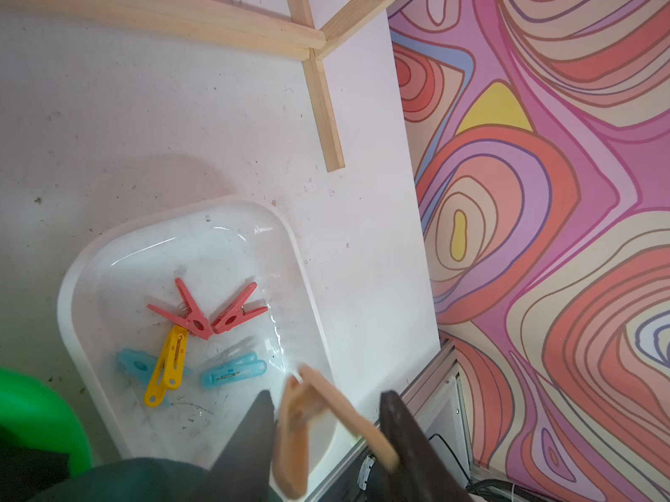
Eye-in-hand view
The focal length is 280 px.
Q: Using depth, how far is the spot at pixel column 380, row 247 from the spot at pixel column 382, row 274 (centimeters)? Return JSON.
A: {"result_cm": 4.0}
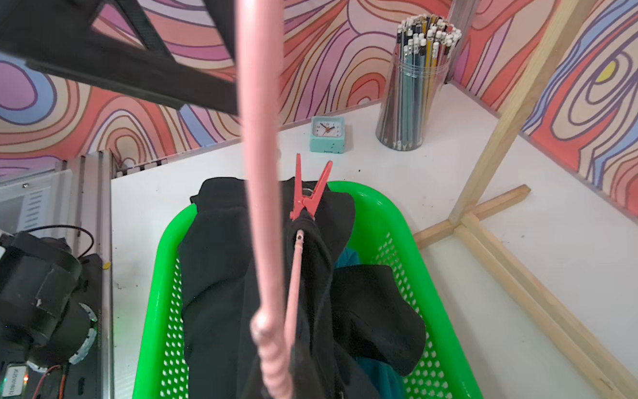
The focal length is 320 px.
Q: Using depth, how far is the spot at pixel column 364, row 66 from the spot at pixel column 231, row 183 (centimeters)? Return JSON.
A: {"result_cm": 43.6}
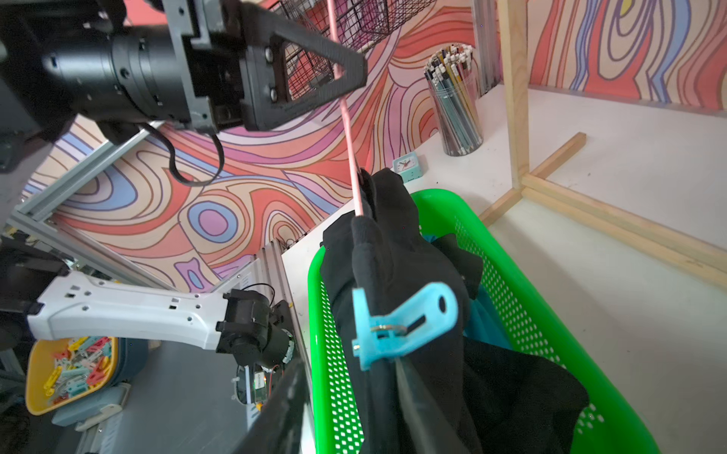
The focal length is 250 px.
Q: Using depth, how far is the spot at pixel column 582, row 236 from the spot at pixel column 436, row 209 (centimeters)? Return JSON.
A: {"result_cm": 20.0}
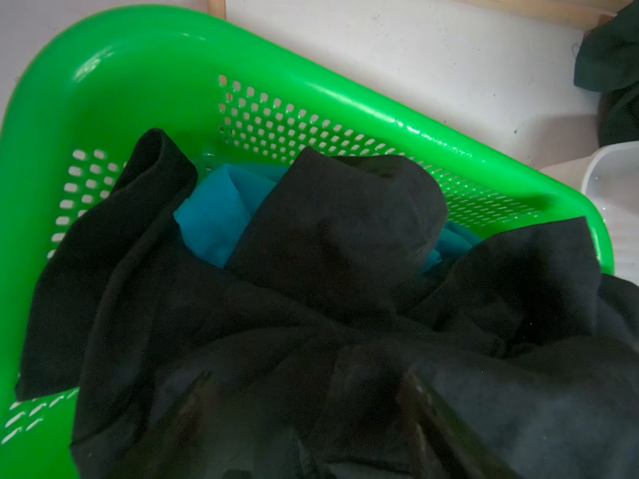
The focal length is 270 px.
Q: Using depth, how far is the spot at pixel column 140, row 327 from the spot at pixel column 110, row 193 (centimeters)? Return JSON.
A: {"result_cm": 7.1}
